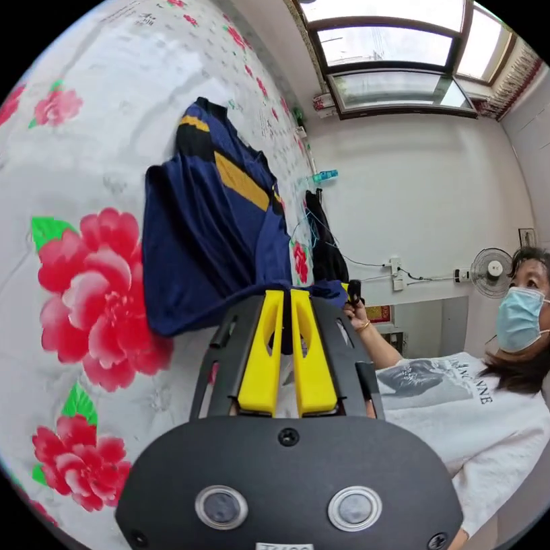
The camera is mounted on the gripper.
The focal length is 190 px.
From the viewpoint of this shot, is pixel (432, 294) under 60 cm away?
No.

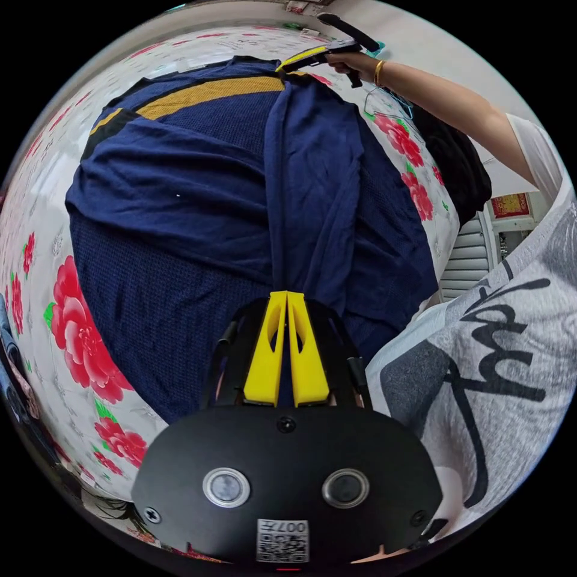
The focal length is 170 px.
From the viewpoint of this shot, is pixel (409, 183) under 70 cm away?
Yes.

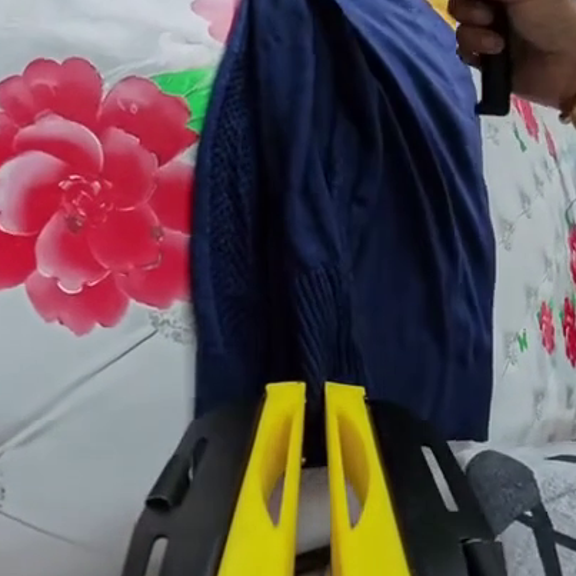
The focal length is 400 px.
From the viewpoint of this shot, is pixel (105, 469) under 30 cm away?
Yes.

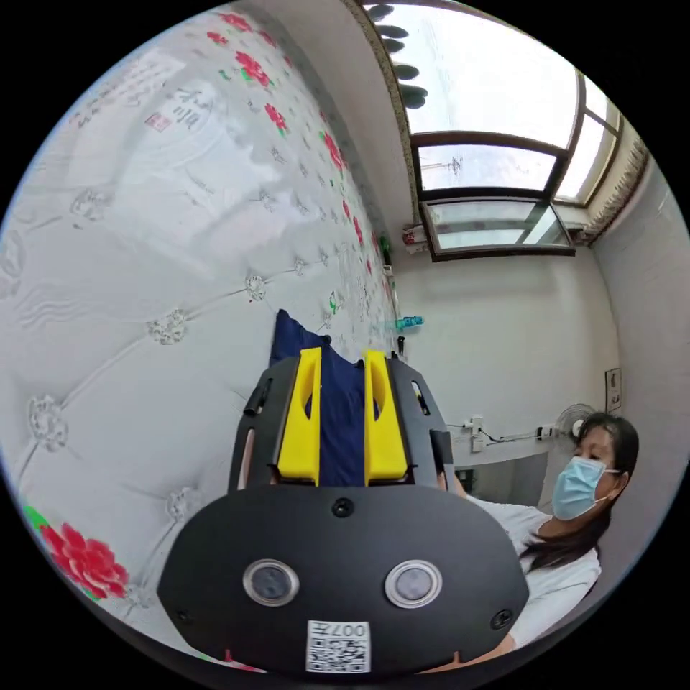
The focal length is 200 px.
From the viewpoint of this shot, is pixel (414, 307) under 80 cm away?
No.

